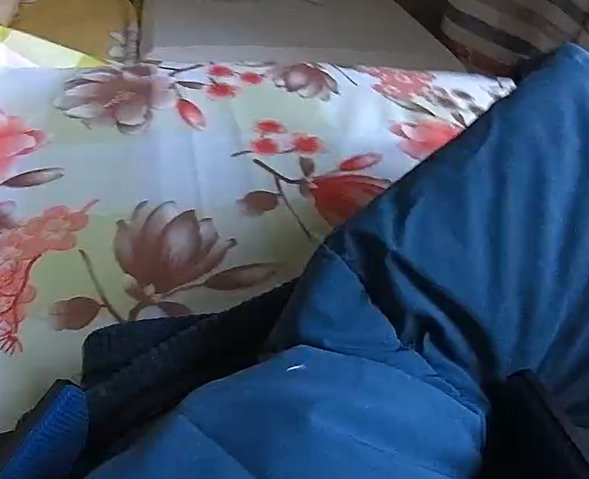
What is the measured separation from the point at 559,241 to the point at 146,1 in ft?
2.70

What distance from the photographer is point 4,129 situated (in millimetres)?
232

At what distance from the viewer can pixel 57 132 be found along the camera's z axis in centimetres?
24.0

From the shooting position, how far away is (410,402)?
8.9cm

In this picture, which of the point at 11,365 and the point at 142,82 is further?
the point at 142,82

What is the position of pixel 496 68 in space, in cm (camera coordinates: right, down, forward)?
(36.1, -30.7, 78.9)

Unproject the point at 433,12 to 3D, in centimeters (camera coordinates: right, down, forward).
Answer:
(33.2, -54.3, 105.1)

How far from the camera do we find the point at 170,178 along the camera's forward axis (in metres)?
0.23

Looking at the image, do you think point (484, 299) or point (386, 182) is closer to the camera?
point (484, 299)

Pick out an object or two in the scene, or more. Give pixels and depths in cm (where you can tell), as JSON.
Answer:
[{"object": "yellow pillow", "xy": [76, 17], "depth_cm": 65.8}, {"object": "darker navy collar", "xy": [163, 351]}, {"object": "deep blue quilted puffer jacket", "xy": [568, 232]}]

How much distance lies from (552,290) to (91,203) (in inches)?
7.40

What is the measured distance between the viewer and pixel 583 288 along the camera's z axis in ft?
0.39

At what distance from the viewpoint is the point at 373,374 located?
92 mm

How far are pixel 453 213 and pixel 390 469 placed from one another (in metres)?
0.07

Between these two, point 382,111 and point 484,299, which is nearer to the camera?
point 484,299

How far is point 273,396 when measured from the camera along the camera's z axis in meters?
0.08

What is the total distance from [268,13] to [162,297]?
693 mm

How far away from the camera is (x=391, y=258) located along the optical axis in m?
0.11
